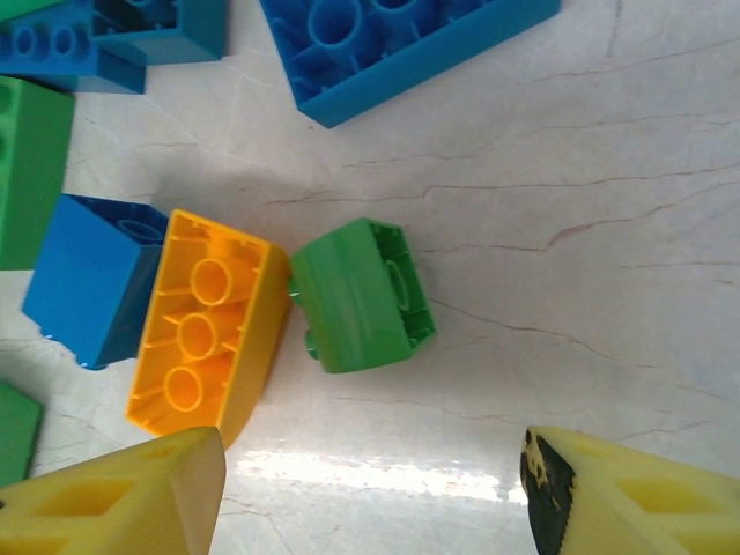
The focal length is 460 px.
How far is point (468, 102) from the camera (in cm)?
11.9
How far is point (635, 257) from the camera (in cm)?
10.8
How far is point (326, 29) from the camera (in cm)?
10.9
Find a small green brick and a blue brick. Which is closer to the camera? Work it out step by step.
Small green brick: at (361, 295), depth: about 9.8 cm
Blue brick: at (93, 278), depth: about 12.2 cm
Comparison: 9.8 < 12.2
Closer: small green brick
